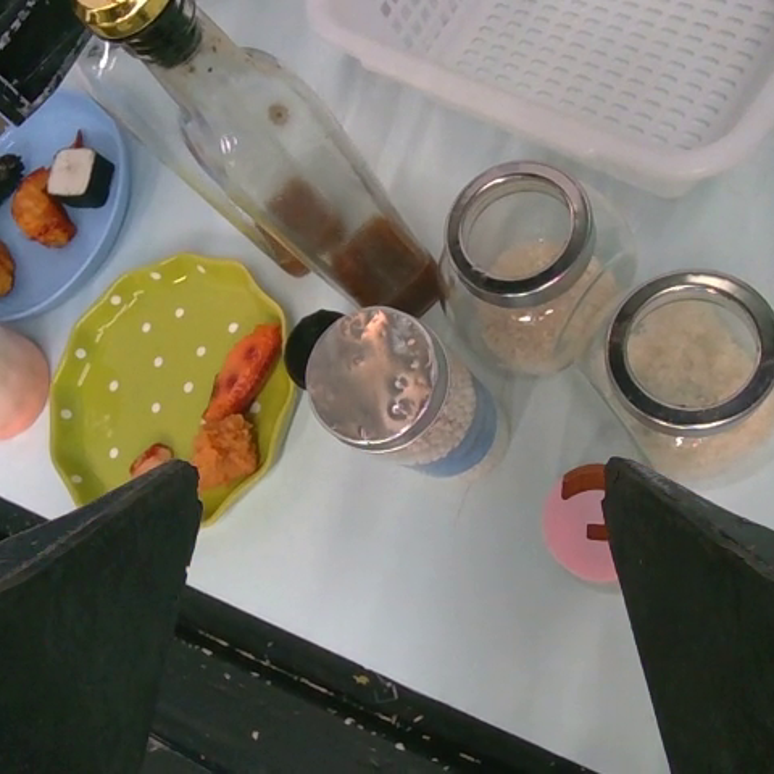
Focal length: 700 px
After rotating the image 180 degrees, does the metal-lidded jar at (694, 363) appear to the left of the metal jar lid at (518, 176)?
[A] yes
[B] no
[A]
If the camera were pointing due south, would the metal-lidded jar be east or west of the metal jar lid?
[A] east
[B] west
[B]
